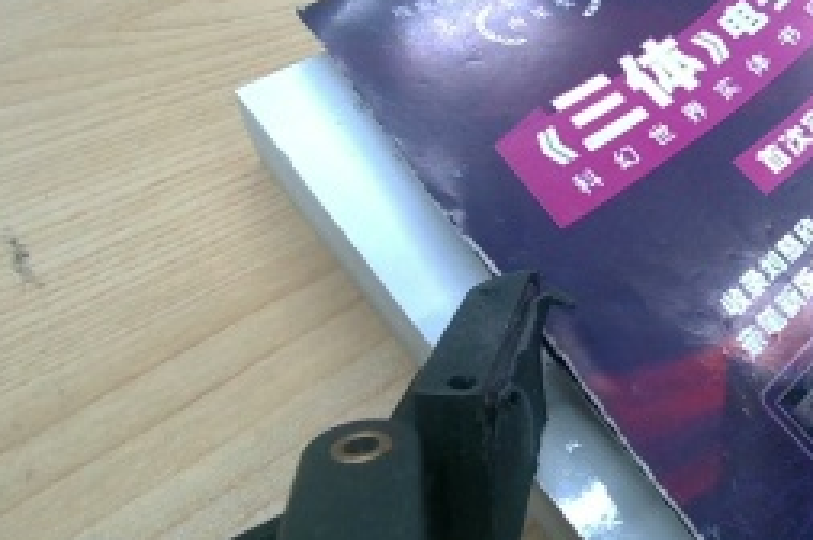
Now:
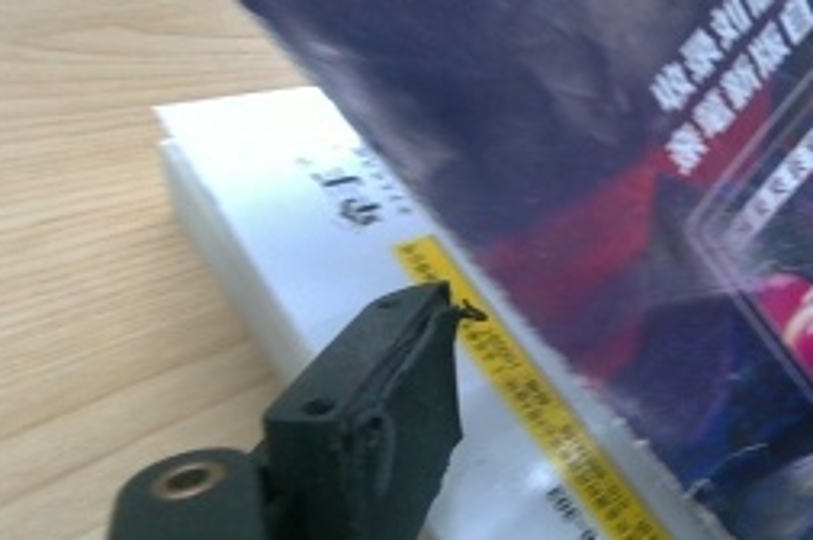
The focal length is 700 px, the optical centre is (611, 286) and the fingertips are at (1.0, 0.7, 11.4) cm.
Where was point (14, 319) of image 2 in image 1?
[142, 270]
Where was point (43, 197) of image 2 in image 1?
[151, 162]
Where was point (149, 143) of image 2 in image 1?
[232, 101]
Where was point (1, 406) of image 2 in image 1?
[141, 344]
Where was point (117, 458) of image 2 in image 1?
[237, 381]
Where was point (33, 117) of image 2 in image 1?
[136, 92]
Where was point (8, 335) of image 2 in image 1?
[138, 284]
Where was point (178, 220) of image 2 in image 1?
[265, 167]
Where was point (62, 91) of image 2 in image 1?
[156, 66]
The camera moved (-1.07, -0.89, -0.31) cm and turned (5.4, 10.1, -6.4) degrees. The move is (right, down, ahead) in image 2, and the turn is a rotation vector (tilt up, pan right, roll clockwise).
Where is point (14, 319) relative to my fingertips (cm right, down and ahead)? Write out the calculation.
In image 1: (142, 270)
Lens distortion: small
Without the rotation = (142, 270) rotated by (-5.4, -10.1, 6.4) degrees = (-60, 271)
Disparity in x = -60 - 14 = -74 px
Pixels from centre = -60 - 611 = -671 px
Depth = (focal length * move right - pixels from centre * move ahead) / disparity = (700 * (-1.07) - (-671) * (-0.31)) / (-74) = (-749 - 208.01) / (-74) = -957.01 / (-74) = 12.9 cm
Right of the camera = (x - centre x) * depth / focal length = (14 - 611) * 12.9 / 700 = -11.0 cm
Down from the camera = (y - centre y) * depth / focal length = (319 - 286) * 12.9 / 700 = 0.6 cm
Offset = (right, down, depth) - fingertips = (-11.0, 0.6, 12.9) - (1.0, 0.7, 11.4) = (-12.0, -0.1, 1.5) cm
Between the fingers? no
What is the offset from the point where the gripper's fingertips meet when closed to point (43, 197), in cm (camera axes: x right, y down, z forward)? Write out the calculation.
In image 1: (151, 162)
Lens distortion: small
Without the rotation = (151, 162) rotated by (-5.4, -10.1, 6.4) degrees = (-24, 152)
Disparity in x = -24 - 43 = -67 px
Pixels from centre = -24 - 611 = -635 px
Depth = (focal length * move right - pixels from centre * move ahead) / disparity = (700 * (-1.07) - (-635) * (-0.31)) / (-67) = (-749 - 196.85) / (-67) = -945.85 / (-67) = 14.1 cm
Right of the camera ~ -11.6 cm
Down from the camera ~ -1.8 cm
Offset = (right, down, depth) - fingertips = (-11.6, -1.8, 14.1) - (1.0, 0.7, 11.4) = (-12.6, -2.5, 2.7) cm
Between the fingers? no
